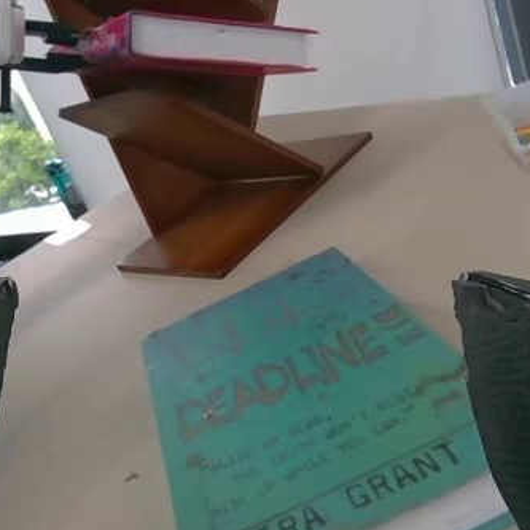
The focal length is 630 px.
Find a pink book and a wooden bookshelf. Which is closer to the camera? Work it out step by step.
Pink book: pixel (139, 38), depth ≈ 45.5 cm
Wooden bookshelf: pixel (212, 182), depth ≈ 77.3 cm
Depths: 45.5 < 77.3
Answer: pink book
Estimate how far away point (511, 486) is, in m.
0.084
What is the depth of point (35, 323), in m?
0.673
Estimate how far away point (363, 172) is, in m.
0.652
